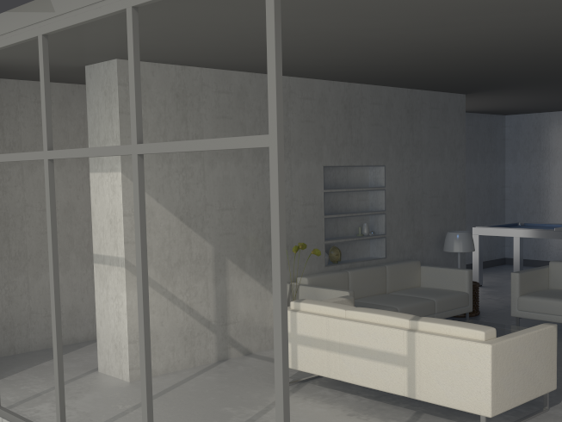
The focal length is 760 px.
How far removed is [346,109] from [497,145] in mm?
5649

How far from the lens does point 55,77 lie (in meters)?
6.97

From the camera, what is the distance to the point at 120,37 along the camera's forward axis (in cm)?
499

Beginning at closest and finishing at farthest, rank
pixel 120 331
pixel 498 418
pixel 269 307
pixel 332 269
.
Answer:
pixel 498 418, pixel 120 331, pixel 269 307, pixel 332 269

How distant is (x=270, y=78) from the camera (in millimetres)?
3037

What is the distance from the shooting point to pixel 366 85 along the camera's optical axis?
781 centimetres

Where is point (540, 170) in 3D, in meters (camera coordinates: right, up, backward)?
(4.20, 0.66, -12.19)

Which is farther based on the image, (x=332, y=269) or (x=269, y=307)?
(x=332, y=269)

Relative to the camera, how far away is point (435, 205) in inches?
341

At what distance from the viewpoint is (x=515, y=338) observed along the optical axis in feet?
15.0

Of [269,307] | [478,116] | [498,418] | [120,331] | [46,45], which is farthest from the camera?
[478,116]

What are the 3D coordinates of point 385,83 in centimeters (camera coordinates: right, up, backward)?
(106, 129, -772)

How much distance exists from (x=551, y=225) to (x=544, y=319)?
3.77 metres

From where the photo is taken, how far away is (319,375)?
5989 mm

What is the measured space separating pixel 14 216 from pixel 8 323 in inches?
38.3

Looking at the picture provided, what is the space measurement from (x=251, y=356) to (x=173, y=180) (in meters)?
1.73

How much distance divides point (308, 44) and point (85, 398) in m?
3.01

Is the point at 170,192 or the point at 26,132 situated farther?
the point at 26,132

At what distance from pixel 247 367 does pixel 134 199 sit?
2.92 meters

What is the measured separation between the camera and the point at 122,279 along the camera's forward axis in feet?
19.7

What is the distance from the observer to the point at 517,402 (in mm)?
4602

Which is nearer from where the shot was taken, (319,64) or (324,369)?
(324,369)

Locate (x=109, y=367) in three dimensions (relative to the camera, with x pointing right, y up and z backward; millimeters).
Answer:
(-1389, -1270, -6230)
